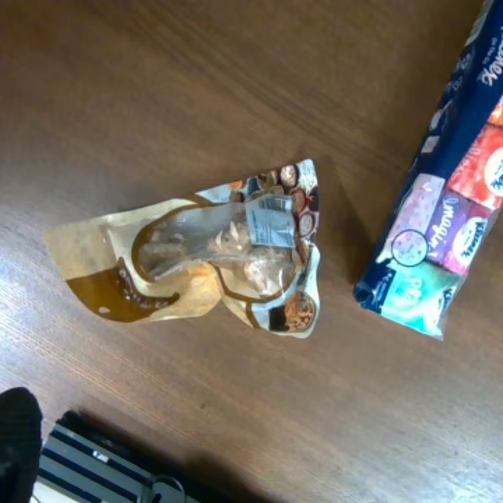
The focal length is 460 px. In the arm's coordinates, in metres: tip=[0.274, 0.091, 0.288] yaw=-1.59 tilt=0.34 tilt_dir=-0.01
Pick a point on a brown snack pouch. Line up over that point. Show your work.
Brown snack pouch: pixel (211, 246)
Spot straight below the gripper: (309, 257)
Error right in the picture ≈ -0.078 m
Error up in the picture ≈ 0.007 m
Picture right, in the arm's axes = (cos(yaw), sin(yaw)) = (cos(-1.59), sin(-1.59)) = (-0.019, -1.000)
Picture up, in the arm's axes = (-sin(yaw), cos(yaw)) = (1.000, -0.019)
Move = error right × picture right + error up × picture up = -0.078 × (-0.019, -1.000) + 0.007 × (1.000, -0.019) = (0.008, 0.078) m
Goal = tip + move = (0.274, 0.091) + (0.008, 0.078) = (0.282, 0.169) m
Distance to move = √(0.008² + 0.078²) = 0.078 m
Lined up to begin with (within 0.02 m)? 0.078 ≥ 0.02, so no
